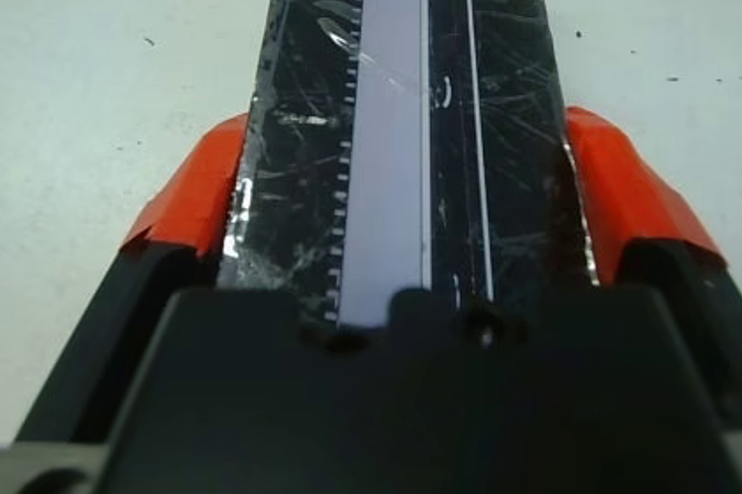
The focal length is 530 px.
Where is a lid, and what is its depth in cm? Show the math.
Location: (404, 106)
Edge pixels: (256, 85), (564, 144)
Size in the image = √((564 − 256)² + (144 − 85)²) = 314 px
Actual size ≈ 6.5 cm
Depth = focal length × actual size / size in the image = 530 × 6.5 / 314 = 11.0 cm
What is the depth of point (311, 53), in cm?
11.3
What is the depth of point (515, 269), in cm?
9.6
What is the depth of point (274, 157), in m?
0.100
